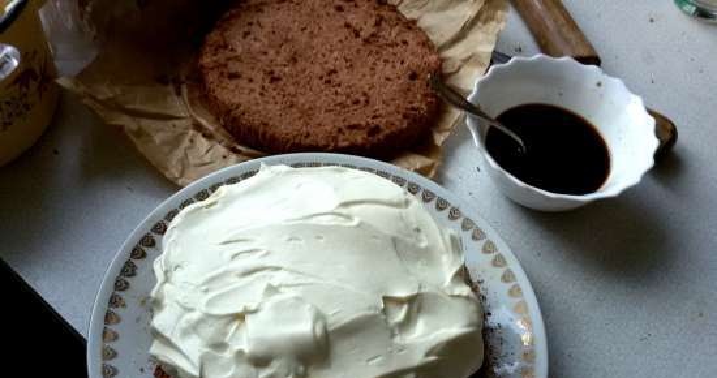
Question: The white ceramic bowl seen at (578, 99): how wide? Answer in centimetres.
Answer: 13.1

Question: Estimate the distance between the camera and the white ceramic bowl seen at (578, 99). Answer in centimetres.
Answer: 76.3

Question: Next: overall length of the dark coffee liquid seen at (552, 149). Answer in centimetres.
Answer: 8.4

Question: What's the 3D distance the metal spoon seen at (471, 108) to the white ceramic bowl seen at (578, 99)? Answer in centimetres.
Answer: 8.4

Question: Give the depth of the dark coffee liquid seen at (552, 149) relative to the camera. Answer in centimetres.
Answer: 73.9

